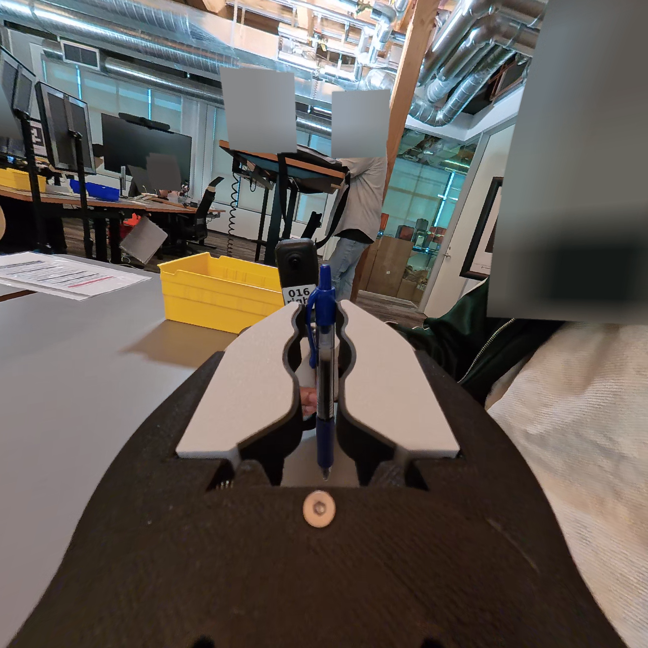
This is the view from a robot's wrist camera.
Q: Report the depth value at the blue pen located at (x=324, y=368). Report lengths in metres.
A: 0.143 metres
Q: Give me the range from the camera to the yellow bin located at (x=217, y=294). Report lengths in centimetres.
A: 47.8 centimetres
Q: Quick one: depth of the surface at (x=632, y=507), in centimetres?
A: 19.0 centimetres
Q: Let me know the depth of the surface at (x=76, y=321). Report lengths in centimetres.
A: 43.3 centimetres
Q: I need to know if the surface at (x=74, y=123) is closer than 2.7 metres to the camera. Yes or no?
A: yes
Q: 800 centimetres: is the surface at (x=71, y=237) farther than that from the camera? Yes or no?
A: no
